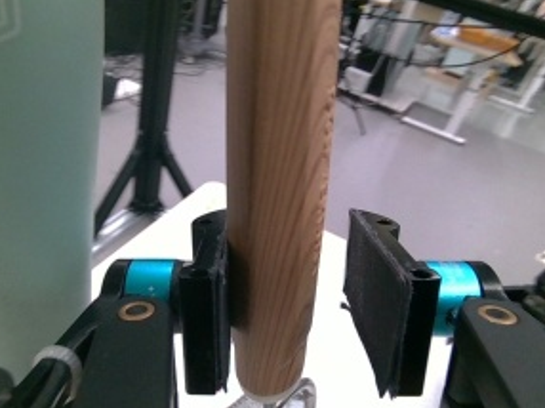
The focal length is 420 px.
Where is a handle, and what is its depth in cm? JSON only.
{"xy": [282, 29], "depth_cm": 6.9}
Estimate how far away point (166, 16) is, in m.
1.185
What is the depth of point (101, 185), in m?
1.732
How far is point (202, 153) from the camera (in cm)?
215.8
